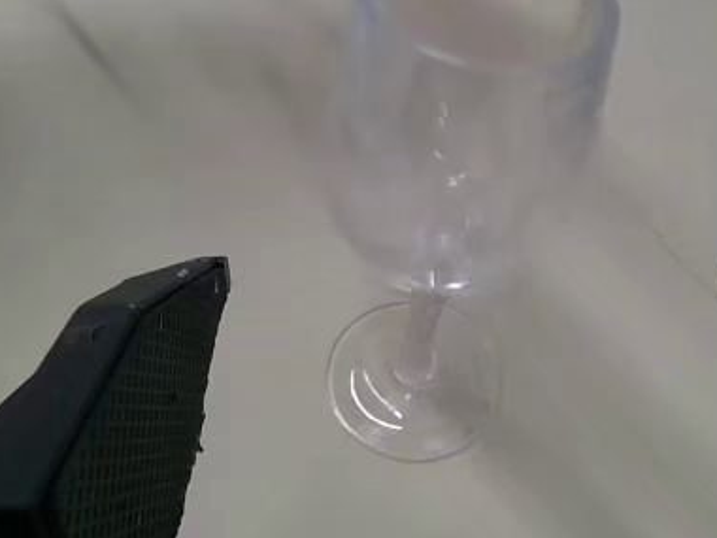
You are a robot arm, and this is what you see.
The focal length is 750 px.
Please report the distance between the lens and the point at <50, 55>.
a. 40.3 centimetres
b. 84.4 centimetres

a. 40.3 centimetres

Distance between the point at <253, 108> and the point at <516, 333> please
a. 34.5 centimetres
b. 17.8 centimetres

b. 17.8 centimetres

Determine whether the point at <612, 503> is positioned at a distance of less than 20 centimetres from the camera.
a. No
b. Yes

a. No

